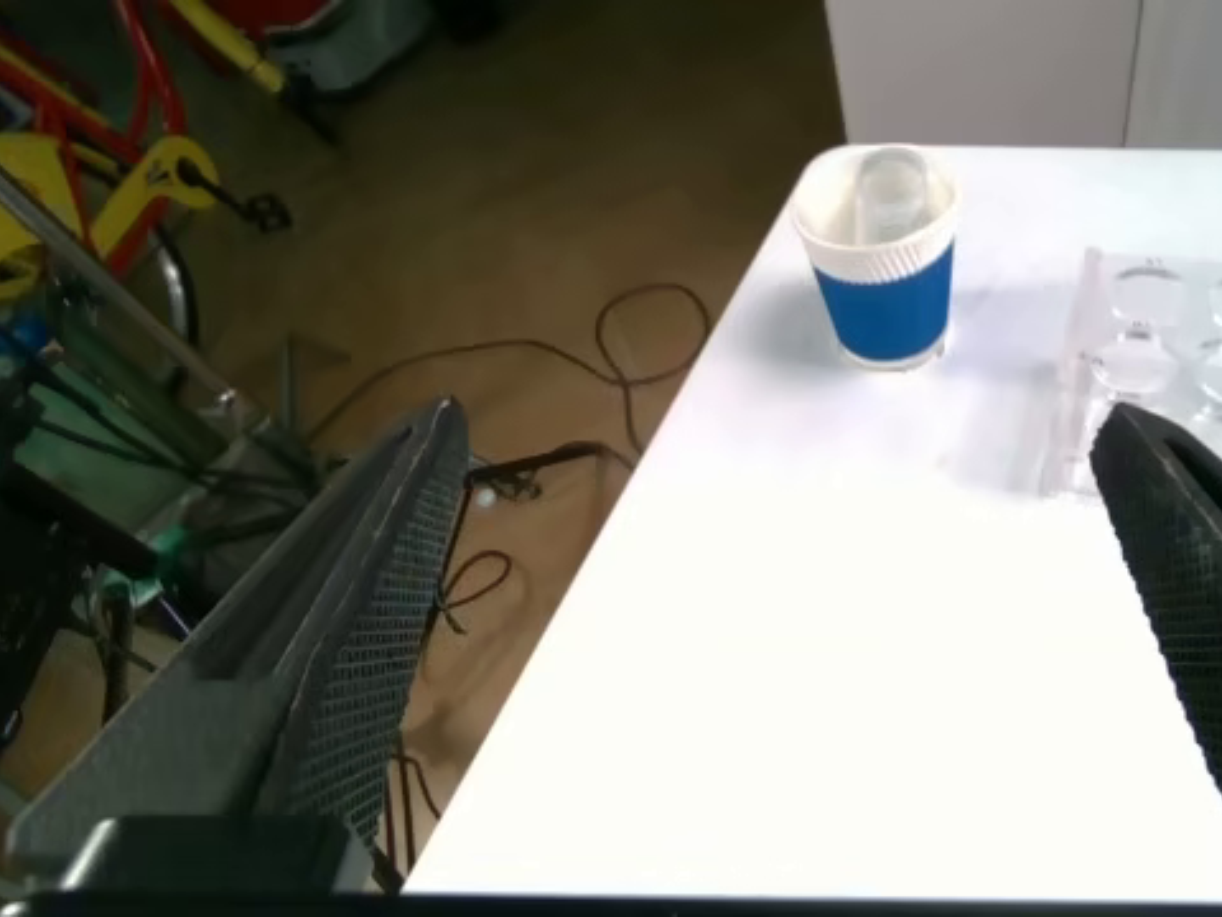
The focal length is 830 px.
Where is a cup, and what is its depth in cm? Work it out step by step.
Position in the image: (874, 199)
Opposite edges: (874, 149), (874, 368)
Size in the image = 368 − 149 = 219 px
Physical size ≈ 10.8 cm
Depth = focal length × physical size ÷ size in the image = 830 × 10.8 ÷ 219 = 40.9 cm
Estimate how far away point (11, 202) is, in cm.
103.3
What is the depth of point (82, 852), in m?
0.062
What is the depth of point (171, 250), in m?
2.080
